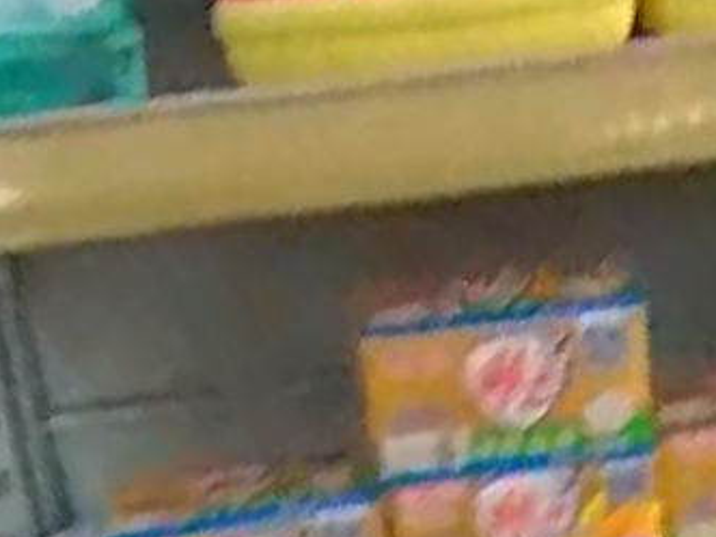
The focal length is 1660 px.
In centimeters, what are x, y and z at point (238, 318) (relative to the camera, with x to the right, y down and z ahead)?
(-6.8, 2.9, 95.7)

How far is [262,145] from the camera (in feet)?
1.860

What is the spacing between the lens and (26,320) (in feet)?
2.954

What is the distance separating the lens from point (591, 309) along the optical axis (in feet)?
2.039

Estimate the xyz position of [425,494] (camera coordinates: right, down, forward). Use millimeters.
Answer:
(26, 87, 638)

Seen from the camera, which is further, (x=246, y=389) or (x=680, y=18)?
(x=246, y=389)

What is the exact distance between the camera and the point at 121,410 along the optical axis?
0.962 metres

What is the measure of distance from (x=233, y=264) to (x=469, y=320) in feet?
1.068

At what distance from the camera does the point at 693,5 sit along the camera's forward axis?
587mm

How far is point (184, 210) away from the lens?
0.582 meters

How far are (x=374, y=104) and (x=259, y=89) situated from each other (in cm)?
3.8

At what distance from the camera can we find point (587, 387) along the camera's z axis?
2.074 feet

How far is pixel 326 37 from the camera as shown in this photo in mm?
558

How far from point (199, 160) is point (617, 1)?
0.155 m

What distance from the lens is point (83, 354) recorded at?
3.042 feet

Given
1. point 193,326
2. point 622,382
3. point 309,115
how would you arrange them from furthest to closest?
point 193,326 > point 622,382 > point 309,115

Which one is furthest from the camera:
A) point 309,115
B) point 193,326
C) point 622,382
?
point 193,326

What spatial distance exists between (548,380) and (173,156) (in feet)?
0.548

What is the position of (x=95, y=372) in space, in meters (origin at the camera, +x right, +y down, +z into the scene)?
(-0.145, 0.058, 0.937)

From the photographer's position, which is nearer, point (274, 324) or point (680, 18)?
point (680, 18)

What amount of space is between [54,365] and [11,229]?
0.373 metres

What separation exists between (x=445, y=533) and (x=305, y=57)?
199 millimetres
